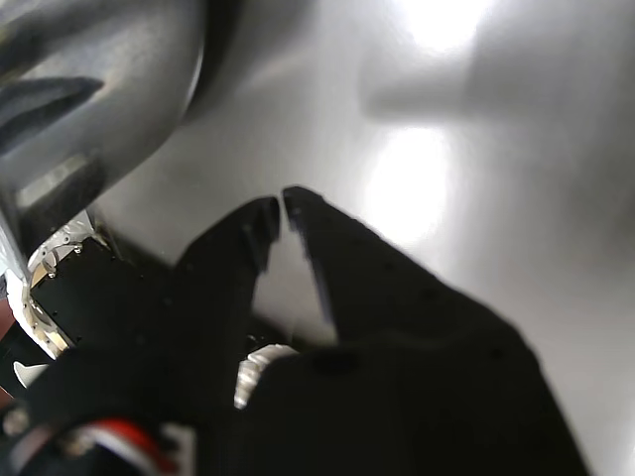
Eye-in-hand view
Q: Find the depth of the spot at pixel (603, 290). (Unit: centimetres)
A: 12 centimetres
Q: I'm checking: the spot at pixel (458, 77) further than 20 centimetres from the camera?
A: no
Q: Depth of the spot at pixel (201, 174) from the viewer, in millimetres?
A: 204 millimetres
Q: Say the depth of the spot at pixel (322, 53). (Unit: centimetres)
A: 12 centimetres
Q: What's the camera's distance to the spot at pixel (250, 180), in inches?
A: 7 inches
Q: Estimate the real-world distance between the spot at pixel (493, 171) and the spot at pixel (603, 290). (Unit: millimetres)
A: 59 millimetres
